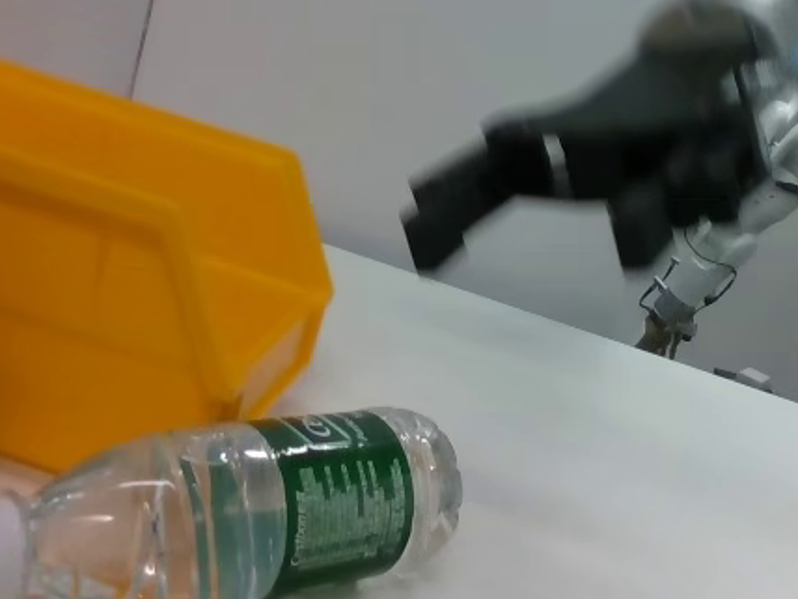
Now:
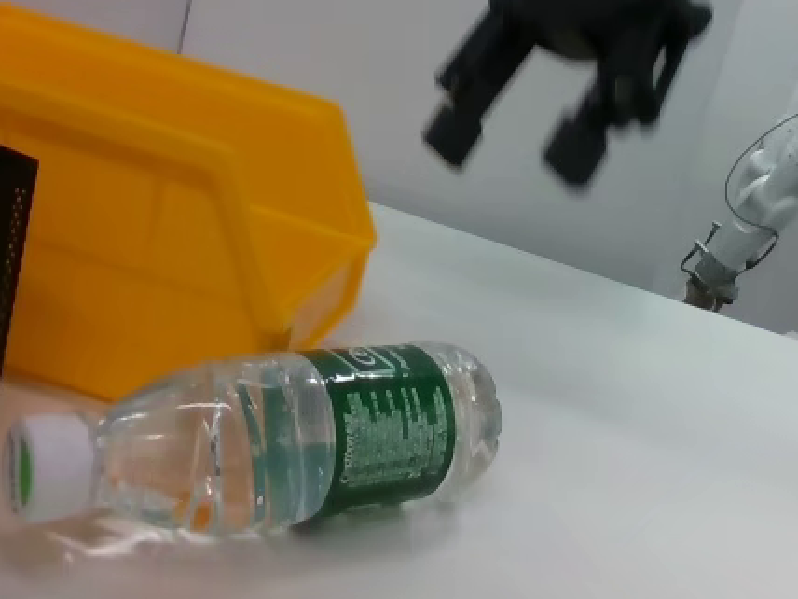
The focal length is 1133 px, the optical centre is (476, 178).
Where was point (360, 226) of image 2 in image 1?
[316, 280]
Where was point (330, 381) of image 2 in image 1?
[282, 455]
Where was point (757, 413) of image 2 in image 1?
[722, 470]
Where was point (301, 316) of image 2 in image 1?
[252, 380]
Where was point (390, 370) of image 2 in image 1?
[345, 441]
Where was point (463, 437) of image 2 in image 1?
[422, 510]
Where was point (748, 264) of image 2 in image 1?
[706, 300]
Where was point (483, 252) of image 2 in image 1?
[443, 299]
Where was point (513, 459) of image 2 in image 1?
[473, 527]
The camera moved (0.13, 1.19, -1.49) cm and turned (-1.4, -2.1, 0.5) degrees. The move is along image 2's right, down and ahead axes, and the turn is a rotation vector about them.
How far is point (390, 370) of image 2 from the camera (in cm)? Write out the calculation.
Same point in image 1: (345, 441)
Lens distortion: small
Corrected for the turn = (345, 441) rotated by (1.4, 2.1, -0.5) degrees = (390, 412)
Shift in y = 412 − 370 = 42 px
Pixels from centre = 412 − 178 = 234 px
Depth = (focal length × move down − pixels from centre × move ahead) / shift = (1133 × 1.19 − 234 × (-1.49)) / 42 = (1348.27 − (-348.66)) / 42 = 1696.93 / 42 = 40.4 cm
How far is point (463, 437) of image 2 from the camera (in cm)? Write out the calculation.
Same point in image 1: (422, 510)
Lens distortion: small
Corrected for the turn = (422, 510) rotated by (1.4, 2.1, -0.5) degrees = (467, 480)
Shift in y = 480 − 437 = 43 px
Pixels from centre = 480 − 178 = 302 px
Depth = (focal length × move down − pixels from centre × move ahead) / shift = (1133 × 1.19 − 302 × (-1.49)) / 43 = (1348.27 − (-449.98)) / 43 = 1798.25 / 43 = 41.8 cm
